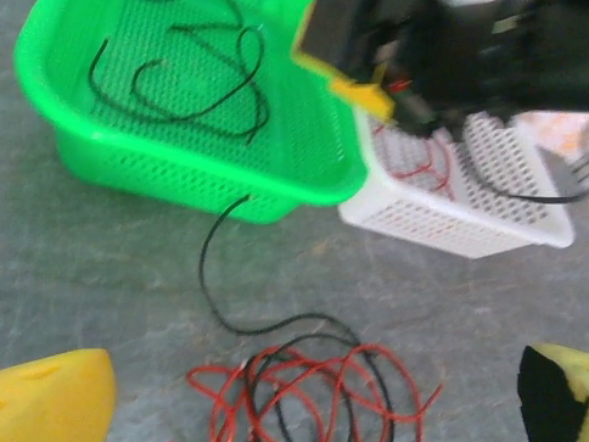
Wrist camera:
### What is the lateral distance, with direction, from the gripper tips to the white basket located at x=458, y=217? Round it. Don't use digits.
twelve centimetres to the right

### In this image, how far are the gripper's fingertips from the green plastic basket located at x=302, y=161? Round it. Don't use digits.
thirty-seven centimetres

### how far forward must the claw go to be level with the white basket located at x=458, y=217
Round it. Don't use digits.
twenty-nine centimetres

